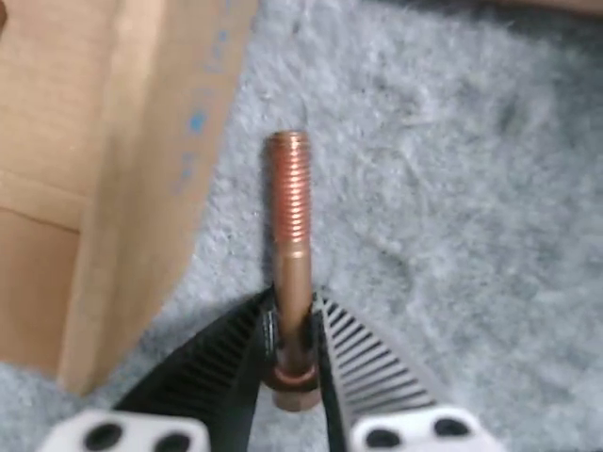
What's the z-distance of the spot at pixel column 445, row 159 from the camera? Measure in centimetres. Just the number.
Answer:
9.7
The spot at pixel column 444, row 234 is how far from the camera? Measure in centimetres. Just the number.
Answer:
10.4
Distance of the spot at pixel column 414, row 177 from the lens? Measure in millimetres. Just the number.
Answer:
98
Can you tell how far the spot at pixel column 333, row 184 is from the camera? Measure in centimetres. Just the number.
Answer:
10.0
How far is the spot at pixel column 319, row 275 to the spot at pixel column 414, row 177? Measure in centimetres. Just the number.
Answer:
3.4
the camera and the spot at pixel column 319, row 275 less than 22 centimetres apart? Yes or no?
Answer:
yes
